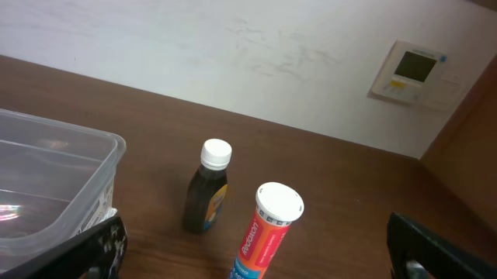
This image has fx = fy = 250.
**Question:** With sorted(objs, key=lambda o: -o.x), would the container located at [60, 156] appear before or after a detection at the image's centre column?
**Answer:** After

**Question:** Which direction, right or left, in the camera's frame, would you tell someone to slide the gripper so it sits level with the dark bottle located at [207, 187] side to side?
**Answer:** Left

